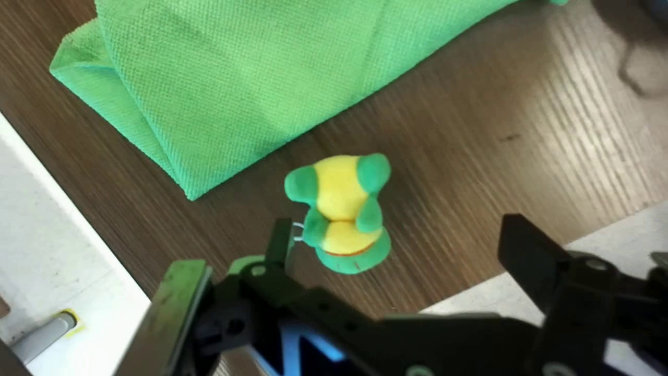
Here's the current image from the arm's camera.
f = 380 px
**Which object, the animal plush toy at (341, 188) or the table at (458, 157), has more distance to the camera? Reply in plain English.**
The table sits farther back.

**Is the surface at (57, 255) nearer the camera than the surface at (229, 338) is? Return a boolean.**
false

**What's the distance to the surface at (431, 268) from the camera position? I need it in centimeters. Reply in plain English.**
22.8 centimetres from the camera.

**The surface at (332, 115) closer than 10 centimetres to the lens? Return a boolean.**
false

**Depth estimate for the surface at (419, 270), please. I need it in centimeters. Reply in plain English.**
I'd estimate 22.9 centimetres.

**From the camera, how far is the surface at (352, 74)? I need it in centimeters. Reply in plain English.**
The camera is 19.6 centimetres from the surface at (352, 74).

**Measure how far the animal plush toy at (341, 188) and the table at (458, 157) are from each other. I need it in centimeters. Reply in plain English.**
The distance is about 7.6 centimetres.

